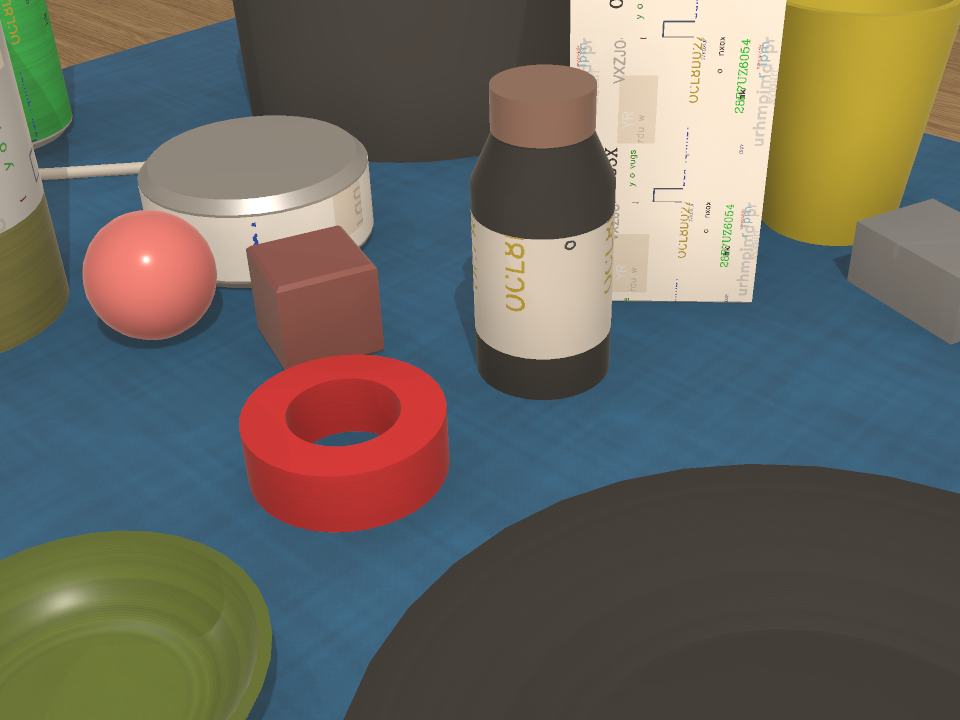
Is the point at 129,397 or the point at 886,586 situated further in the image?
the point at 129,397

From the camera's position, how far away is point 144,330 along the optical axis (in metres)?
0.375

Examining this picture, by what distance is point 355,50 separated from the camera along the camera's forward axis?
1.580 feet

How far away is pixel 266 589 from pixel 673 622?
0.331 ft

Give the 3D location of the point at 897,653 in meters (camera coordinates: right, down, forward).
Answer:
(0.094, 0.066, 0.263)

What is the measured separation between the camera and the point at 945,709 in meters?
0.250

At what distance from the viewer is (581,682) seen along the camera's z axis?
10.09 inches

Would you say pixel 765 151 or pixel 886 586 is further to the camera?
pixel 765 151

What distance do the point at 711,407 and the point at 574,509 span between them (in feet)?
0.274

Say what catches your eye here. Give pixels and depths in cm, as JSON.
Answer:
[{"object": "ball", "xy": [149, 275], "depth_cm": 36.5}, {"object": "cube", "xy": [316, 296], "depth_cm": 35.9}]

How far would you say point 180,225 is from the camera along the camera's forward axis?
37.7 cm

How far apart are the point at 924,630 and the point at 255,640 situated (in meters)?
0.151

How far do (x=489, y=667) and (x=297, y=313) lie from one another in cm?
14.6

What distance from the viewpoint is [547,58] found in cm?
50.8

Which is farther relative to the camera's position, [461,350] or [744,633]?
[461,350]

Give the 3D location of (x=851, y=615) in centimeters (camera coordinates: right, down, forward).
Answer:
(8.6, 5.9, 27.1)

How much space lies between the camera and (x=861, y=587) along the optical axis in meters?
0.274

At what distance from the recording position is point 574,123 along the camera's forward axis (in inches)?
12.44
